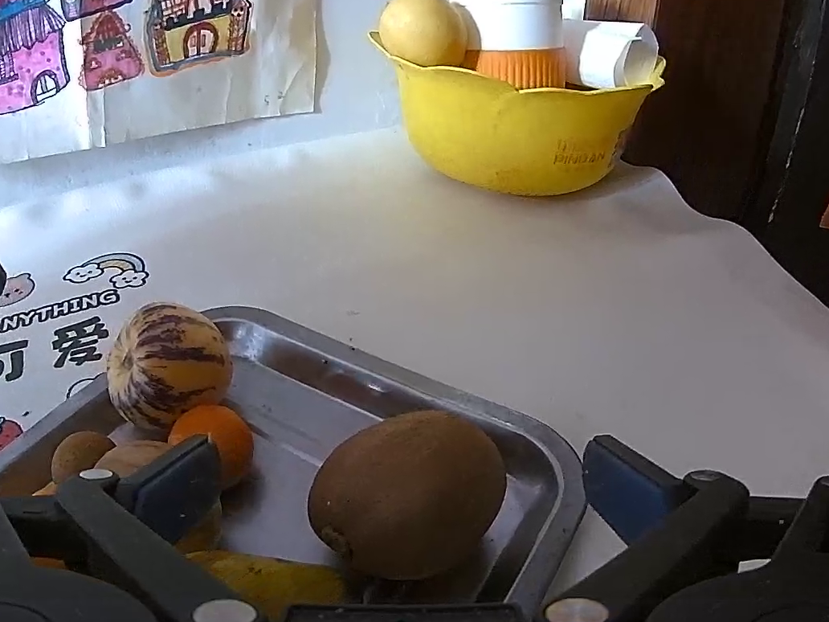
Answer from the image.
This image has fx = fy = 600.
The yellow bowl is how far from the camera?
Maybe 36.9 cm.
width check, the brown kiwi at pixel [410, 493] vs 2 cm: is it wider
Yes.
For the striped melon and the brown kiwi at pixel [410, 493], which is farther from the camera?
The more distant is the striped melon.
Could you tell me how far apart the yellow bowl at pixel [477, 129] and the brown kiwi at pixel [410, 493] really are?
I'd say 26.4 cm.
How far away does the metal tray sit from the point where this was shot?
25.9 cm, roughly.
